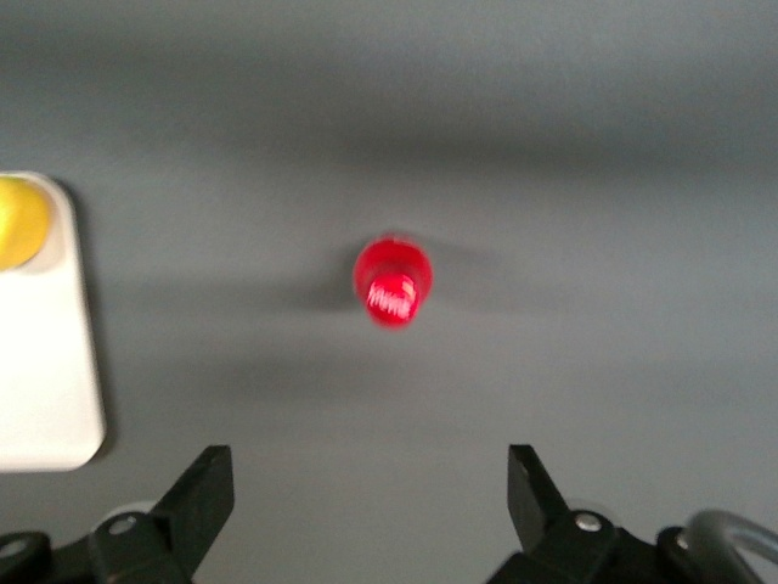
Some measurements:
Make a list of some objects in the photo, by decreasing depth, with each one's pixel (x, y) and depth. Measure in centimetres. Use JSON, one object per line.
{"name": "white tray", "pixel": [51, 410], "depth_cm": 41.9}
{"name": "yellow object", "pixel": [24, 214], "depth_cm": 36.1}

